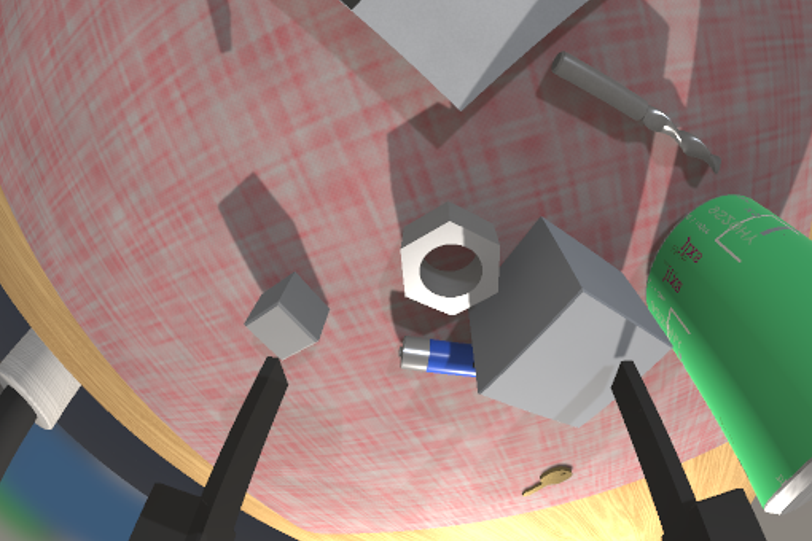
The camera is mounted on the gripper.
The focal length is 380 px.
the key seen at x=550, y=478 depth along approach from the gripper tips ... 2.1 in
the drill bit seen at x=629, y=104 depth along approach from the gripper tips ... 1.6 in
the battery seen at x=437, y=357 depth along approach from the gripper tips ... 1.5 in
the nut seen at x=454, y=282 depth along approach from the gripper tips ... 1.6 in
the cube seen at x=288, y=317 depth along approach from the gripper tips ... 1.0 in
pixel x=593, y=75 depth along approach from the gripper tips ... 1.6 in
